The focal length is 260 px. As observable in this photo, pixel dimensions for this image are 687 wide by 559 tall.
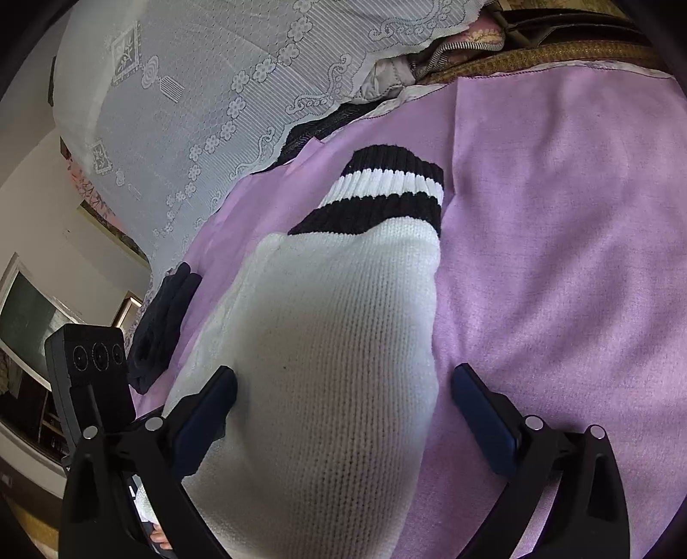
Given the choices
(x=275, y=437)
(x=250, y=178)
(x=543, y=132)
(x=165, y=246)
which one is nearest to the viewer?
(x=275, y=437)

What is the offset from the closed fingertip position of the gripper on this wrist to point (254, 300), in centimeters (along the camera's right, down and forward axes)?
(-4.9, -3.3, 0.8)

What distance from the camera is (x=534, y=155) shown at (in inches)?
4.58

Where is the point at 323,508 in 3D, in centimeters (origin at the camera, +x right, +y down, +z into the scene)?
(-0.7, 7.1, 6.7)

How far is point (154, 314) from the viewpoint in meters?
0.332

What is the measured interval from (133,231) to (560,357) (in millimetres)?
1220

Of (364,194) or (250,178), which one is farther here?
(250,178)

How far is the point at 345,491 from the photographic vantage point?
69 millimetres

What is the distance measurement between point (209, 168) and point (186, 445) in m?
0.659

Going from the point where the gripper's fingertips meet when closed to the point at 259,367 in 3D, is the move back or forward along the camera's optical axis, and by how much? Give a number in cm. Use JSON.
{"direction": "back", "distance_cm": 2.4}

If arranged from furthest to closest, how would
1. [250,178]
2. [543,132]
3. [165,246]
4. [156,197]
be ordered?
[165,246] → [156,197] → [250,178] → [543,132]

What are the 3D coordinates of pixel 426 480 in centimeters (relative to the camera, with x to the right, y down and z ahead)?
(3.3, 7.6, 8.4)

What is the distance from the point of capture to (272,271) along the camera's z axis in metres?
0.142

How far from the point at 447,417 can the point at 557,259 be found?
8.8 centimetres

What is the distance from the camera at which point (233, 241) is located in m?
0.396

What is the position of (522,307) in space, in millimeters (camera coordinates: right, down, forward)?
(79, 6, 99)

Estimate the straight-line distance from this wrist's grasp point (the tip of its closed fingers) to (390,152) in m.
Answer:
0.129

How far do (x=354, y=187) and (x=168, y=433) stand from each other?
147 millimetres

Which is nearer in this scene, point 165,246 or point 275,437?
point 275,437

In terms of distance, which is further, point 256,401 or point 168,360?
point 168,360

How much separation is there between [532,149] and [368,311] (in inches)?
5.85

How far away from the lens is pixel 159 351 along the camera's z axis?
0.988 ft

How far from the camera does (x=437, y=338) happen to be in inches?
4.62

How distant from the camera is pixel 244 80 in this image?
0.357 metres

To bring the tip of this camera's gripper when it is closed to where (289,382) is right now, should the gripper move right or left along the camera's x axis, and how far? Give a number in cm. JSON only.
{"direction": "left", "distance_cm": 2.2}

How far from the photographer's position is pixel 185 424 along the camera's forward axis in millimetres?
69

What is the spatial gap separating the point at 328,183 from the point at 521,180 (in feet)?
0.641
